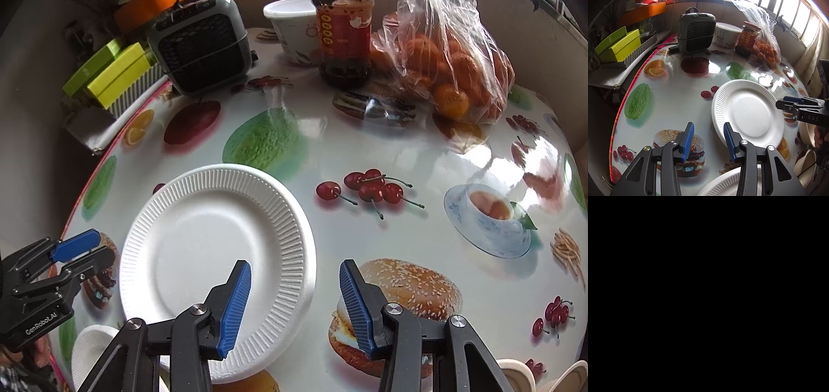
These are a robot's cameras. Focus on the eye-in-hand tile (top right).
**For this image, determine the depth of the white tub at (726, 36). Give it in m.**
0.273 metres

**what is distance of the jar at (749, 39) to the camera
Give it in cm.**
23.9 centimetres

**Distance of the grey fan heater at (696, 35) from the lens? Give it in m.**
0.204 metres

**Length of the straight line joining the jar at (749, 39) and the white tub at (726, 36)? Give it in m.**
0.084 metres

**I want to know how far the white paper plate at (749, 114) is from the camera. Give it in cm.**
17.2 centimetres

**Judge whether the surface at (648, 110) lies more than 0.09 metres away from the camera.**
Yep

